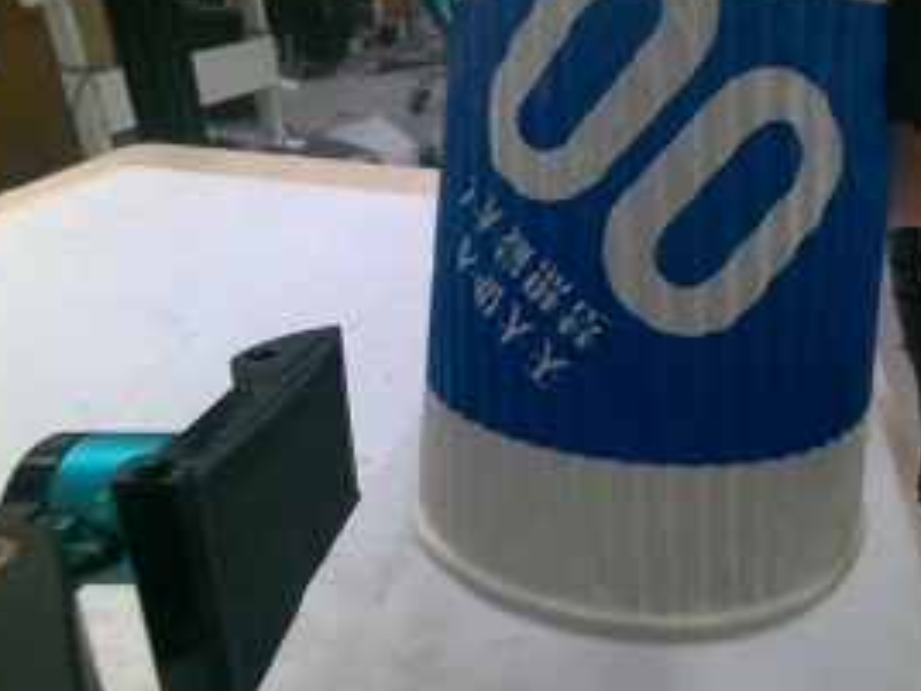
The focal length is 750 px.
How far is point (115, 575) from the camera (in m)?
0.073
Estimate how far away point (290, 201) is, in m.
0.491
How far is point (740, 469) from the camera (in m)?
0.096
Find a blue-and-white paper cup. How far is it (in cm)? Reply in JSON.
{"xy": [668, 146], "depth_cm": 8.7}
